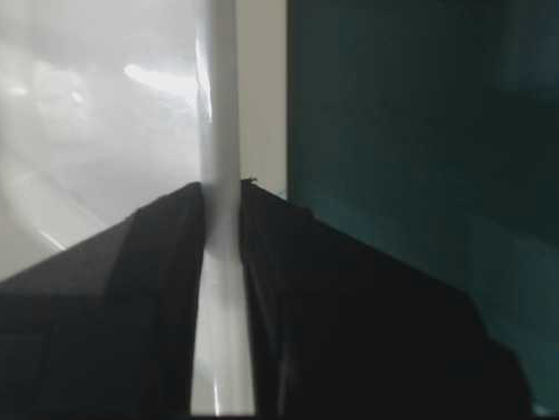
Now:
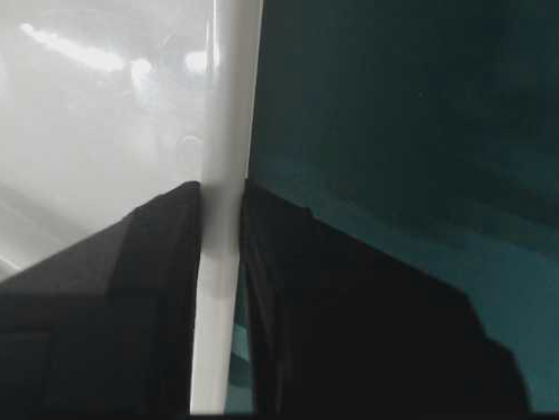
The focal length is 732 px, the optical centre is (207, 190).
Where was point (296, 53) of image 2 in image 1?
out of view
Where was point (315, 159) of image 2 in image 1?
[395, 64]
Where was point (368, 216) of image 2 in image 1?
[455, 127]
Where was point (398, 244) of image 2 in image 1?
[491, 159]
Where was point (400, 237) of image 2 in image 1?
[493, 148]
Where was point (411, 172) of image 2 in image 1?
[499, 62]
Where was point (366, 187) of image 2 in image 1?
[450, 90]
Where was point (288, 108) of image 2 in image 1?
[364, 7]
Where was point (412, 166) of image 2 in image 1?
[500, 53]
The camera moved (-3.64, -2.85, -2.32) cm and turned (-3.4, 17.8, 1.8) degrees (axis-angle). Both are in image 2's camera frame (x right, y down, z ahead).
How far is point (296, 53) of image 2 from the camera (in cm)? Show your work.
Match in image 1: out of view, so can't triangulate
Depth by eye ≈ 17.2 cm
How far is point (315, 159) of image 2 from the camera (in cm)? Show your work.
Match in image 1: (395, 64)
Lens distortion: small
Corrected for the turn = (395, 64) rotated by (3.4, -17.8, -1.8) degrees = (160, 21)
Shift in x = 160 - 315 = -155 px
Pixels from centre = 160 - 207 = -47 px
Depth = (focal length × move right - pixels from centre × move ahead) / shift = (732 × (-3.64) - (-47) × (-2.32)) / (-155) = (-2664.48 - 109.04) / (-155) = -2773.52 / (-155) = 17.9 cm
